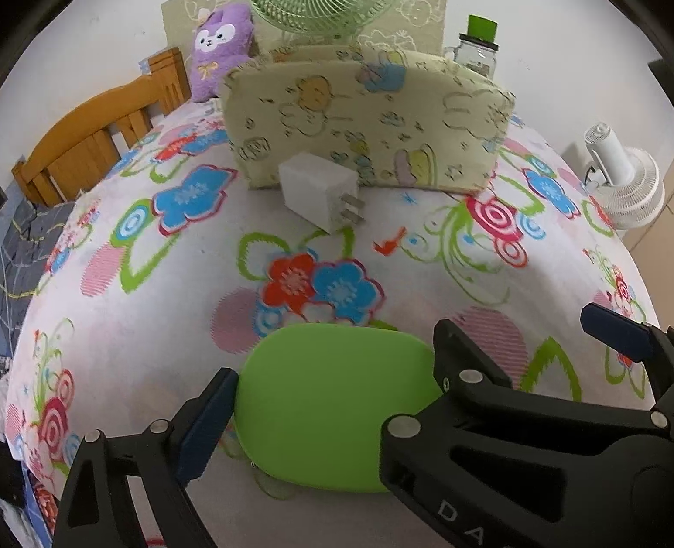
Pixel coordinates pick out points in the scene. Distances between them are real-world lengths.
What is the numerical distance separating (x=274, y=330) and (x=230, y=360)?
1.13 inches

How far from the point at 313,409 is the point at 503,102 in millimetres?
212

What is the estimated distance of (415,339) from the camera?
0.375 feet

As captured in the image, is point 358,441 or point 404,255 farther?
point 404,255

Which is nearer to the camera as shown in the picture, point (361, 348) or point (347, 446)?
point (347, 446)

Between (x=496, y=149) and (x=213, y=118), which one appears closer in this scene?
(x=496, y=149)

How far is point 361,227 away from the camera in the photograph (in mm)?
178

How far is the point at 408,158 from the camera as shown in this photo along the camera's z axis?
0.174 meters

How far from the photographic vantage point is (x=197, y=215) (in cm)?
19.2

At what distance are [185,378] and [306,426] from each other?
0.075 m

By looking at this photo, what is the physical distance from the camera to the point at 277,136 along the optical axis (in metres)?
0.163

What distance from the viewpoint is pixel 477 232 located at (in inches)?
6.96

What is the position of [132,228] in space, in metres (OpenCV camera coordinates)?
(-0.187, -0.046, 0.191)

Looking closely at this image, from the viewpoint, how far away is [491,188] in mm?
213

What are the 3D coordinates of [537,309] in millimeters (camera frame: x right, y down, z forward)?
(132, 21, 140)

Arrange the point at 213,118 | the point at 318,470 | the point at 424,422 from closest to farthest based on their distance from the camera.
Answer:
the point at 424,422, the point at 318,470, the point at 213,118

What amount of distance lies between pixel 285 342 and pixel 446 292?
0.313 ft

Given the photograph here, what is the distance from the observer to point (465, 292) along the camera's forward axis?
147mm

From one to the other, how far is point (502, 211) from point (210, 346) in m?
0.238

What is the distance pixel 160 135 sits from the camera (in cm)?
32.7

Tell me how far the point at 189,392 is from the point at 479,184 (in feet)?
0.805

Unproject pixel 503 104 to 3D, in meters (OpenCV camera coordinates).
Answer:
(0.110, -0.118, 0.128)

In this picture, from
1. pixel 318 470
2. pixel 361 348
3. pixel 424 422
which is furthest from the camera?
pixel 361 348
